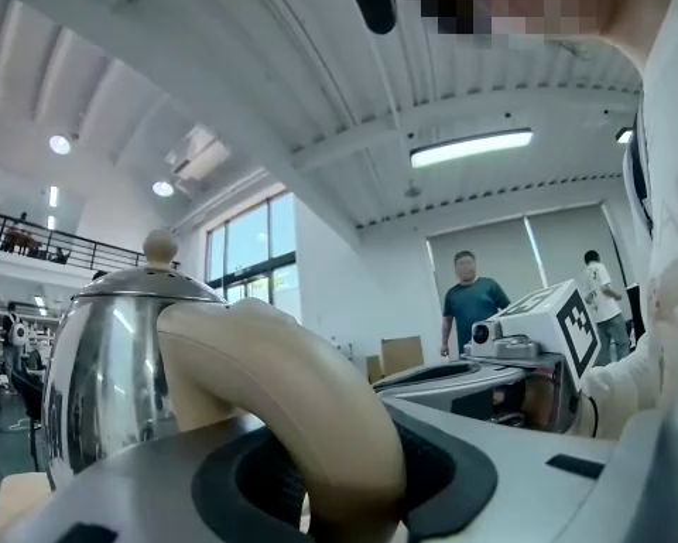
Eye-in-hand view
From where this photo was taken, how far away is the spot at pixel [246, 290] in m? The camera is separated from the spot at pixel [246, 290] by 4.87 meters.
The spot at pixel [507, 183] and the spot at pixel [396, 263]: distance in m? The 3D distance between the spot at pixel [507, 183] and the spot at pixel [396, 263] comes to 2.22 meters.
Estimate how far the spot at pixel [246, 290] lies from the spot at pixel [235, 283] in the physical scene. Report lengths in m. The spot at pixel [235, 283] and the spot at pixel [246, 290] sit about 0.46 meters from each other.
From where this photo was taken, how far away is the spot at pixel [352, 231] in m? The scene depth at the spot at pixel [352, 231] is 3.51 meters.
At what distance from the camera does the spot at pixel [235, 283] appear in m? From where the picture was taken, the spot at pixel [235, 283] is about 5.05 meters away.
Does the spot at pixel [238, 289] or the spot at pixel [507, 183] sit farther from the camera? Of the spot at pixel [238, 289] and the spot at pixel [507, 183], the camera is farther from the spot at pixel [238, 289].
